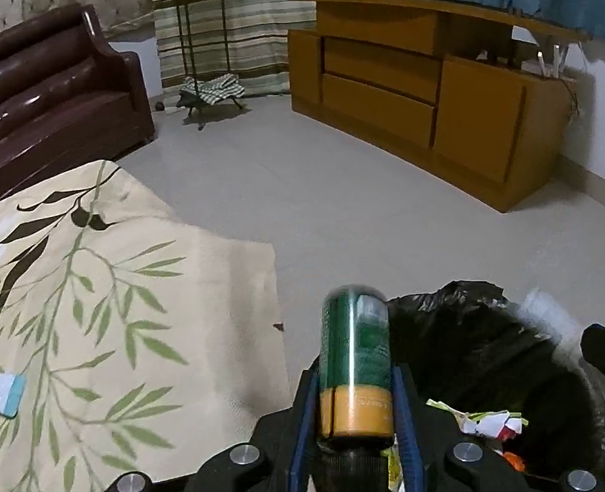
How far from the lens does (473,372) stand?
0.302m

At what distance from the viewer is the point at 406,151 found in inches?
58.79

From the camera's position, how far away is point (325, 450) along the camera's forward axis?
0.098m

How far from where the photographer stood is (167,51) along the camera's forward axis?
2.116m

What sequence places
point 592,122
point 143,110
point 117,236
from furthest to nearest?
point 143,110 → point 592,122 → point 117,236

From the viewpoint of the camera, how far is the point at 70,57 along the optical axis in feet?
5.917

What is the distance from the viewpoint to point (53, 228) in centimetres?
28.5

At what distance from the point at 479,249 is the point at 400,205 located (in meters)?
0.320

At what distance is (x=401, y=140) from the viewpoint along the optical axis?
1489 millimetres

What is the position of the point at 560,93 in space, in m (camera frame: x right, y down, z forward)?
(0.856, -0.561, 1.010)

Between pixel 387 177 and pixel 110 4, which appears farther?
pixel 110 4

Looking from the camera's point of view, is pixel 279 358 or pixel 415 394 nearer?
pixel 415 394

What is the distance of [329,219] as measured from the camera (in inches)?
48.95

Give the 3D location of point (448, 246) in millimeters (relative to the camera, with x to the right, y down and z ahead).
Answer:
(443, -5, 1097)

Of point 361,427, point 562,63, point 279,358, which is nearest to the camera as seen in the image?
point 361,427

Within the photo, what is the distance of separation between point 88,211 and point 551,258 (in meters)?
1.210

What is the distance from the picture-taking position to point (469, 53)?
1.142m

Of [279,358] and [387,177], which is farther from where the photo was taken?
[387,177]

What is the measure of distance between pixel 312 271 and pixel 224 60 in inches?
64.75

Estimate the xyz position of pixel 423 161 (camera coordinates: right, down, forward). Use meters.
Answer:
(0.472, -0.345, 1.435)

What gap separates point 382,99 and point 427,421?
155.3 centimetres

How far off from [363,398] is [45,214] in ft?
1.162

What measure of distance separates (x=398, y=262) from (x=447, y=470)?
1026 mm
